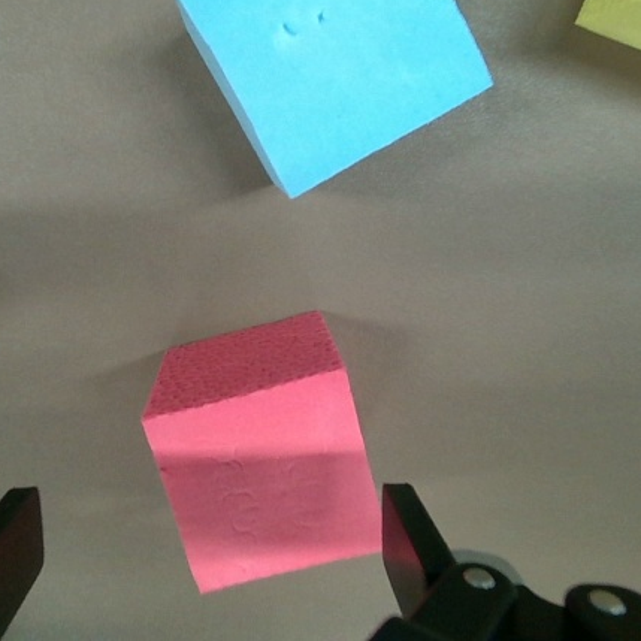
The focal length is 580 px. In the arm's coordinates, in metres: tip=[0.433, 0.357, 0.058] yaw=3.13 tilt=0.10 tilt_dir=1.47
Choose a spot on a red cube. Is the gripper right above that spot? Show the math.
Red cube: at (259, 469)
Where the gripper would land: (213, 486)
Offset right in the image ≈ 0.014 m
Offset up in the image ≈ 0.005 m
Image right, in the arm's axes = (cos(yaw), sin(yaw)) = (cos(3.13), sin(3.13)) = (-1.000, 0.012)
Image up, in the arm's axes = (-sin(yaw), cos(yaw)) = (-0.012, -1.000)
Move = offset right * image right + offset up * image up = 0.014 * (-1.000, 0.012) + 0.005 * (-0.012, -1.000) = (-0.014, -0.005) m
Goal = tip + move = (0.433, 0.357) + (-0.014, -0.005) = (0.419, 0.352) m
Length of the move = sqrt((-0.014)^2 + (-0.005)^2) = 0.015 m
Lined up (within 0.02 m)? 0.015 < 0.02, so yes
